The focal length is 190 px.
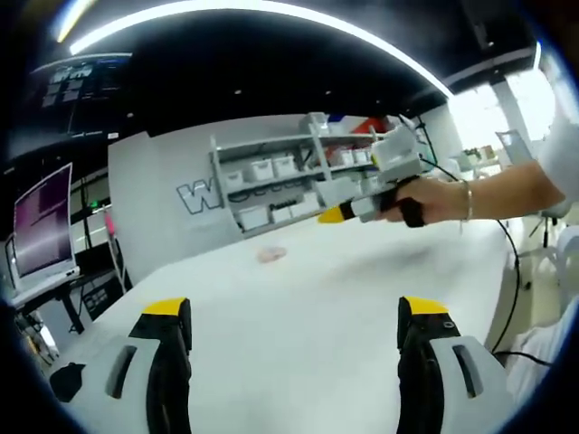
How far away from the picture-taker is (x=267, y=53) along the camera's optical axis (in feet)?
6.733

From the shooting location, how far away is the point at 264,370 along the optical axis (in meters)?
0.133

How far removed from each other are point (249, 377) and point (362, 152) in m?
4.146

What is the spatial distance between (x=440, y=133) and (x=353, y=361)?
20.860 ft

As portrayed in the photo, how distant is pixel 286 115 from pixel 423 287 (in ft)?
13.488

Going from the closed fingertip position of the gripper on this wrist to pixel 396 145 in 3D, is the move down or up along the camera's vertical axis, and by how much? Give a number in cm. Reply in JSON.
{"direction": "up", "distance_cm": 15.5}

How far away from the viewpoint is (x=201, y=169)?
114.99 inches

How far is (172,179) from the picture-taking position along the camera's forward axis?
2.663m

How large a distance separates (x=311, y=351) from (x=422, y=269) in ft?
0.626

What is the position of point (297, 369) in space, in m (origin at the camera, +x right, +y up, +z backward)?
(0.003, -0.129, -0.128)

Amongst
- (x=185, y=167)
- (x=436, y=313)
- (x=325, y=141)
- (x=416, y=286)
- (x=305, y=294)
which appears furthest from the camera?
(x=325, y=141)

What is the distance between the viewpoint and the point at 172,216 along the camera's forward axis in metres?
2.627

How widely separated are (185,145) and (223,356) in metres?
3.469

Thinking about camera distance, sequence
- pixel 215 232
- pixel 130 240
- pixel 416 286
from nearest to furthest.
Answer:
1. pixel 416 286
2. pixel 215 232
3. pixel 130 240

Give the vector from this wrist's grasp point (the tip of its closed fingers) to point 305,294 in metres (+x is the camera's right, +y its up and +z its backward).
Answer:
(0.020, -0.065, -0.152)

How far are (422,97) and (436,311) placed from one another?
6.228 metres

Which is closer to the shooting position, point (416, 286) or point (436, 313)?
point (436, 313)

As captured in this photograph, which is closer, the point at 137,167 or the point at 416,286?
the point at 416,286

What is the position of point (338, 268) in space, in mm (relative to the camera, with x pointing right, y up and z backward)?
(83, -92, -343)

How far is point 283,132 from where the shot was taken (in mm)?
3554

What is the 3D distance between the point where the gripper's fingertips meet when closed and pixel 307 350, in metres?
0.080

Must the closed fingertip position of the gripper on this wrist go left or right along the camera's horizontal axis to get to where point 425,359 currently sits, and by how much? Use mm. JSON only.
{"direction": "right", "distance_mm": 53}

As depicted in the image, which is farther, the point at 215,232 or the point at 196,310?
the point at 215,232

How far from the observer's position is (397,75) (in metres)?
2.941

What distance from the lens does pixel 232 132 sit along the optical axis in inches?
123.67

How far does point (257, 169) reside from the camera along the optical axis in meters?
2.661

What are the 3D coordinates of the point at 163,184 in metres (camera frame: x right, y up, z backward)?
(-2.113, 0.539, -2.577)
